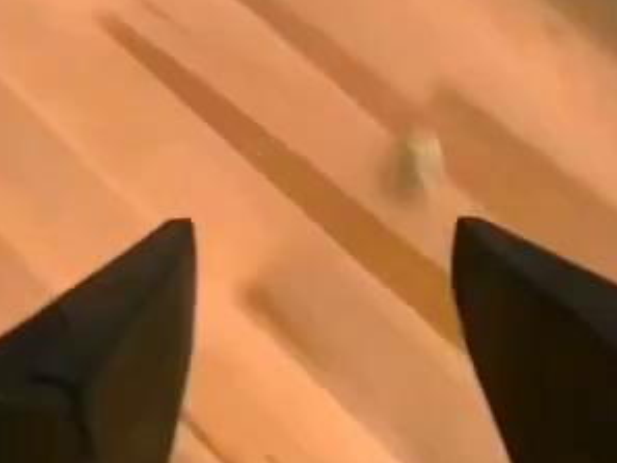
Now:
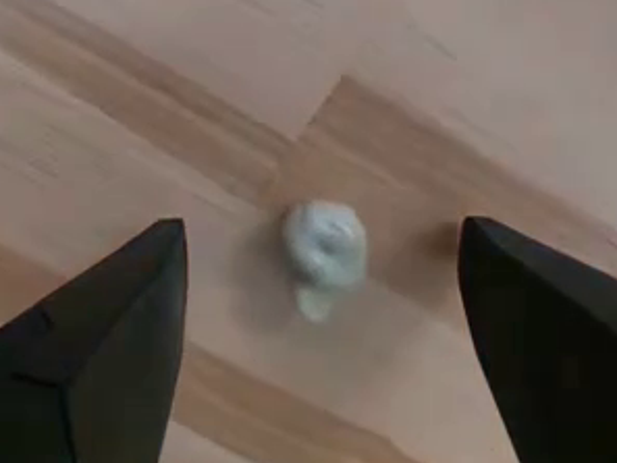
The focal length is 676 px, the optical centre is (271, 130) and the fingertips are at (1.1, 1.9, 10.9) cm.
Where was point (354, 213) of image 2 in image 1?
[438, 139]
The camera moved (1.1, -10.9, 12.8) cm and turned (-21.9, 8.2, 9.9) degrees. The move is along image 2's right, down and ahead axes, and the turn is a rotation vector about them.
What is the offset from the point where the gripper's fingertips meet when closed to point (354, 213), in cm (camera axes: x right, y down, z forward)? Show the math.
Same point in image 1: (438, 139)
Lens distortion: small
Without the rotation = (438, 139) rotated by (21.9, -8.2, -9.9) degrees = (322, -150)
Shift in y = -150 - 213 = -363 px
Pixels from centre = -150 - 130 = -280 px
Depth = (focal length × move down - pixels from centre × move ahead) / shift = (676 × (-10.9) - (-280) × 12.8) / (-363) = (-7368.4 - (-3584)) / (-363) = -3784.4 / (-363) = 10.4 cm
Right of the camera = (x - centre x) × depth / focal length = (354 - 271) × 10.4 / 676 = 1.3 cm
Down from the camera = (y - centre y) × depth / focal length = (213 - 130) × 10.4 / 676 = 1.3 cm
From the fingertips = (right, down, depth) - fingertips = (1.3, 1.3, 10.4) - (1.1, 1.9, 10.9) = (0.2, -0.6, -0.5) cm
Between the fingers? yes
